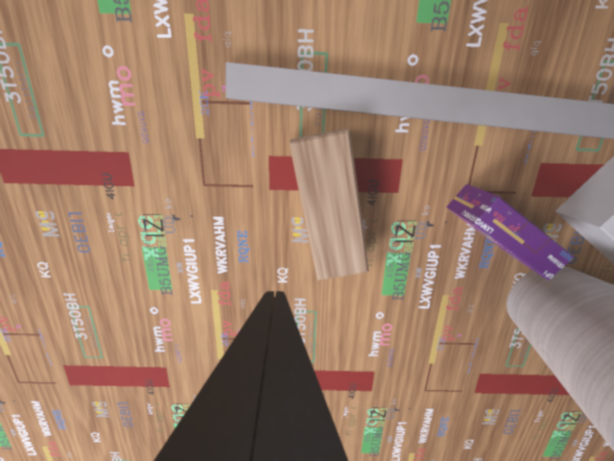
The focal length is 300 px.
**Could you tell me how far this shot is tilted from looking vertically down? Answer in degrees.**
20

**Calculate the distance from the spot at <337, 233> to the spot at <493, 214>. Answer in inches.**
3

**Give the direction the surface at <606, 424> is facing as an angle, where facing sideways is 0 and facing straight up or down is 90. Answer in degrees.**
7

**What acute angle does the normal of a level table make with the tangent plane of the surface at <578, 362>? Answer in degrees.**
7

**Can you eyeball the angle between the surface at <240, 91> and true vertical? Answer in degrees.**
90

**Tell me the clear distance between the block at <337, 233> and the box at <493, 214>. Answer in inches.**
2

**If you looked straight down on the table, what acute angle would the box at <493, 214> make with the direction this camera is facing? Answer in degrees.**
56

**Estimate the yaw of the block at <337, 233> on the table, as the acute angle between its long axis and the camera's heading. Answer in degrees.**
11

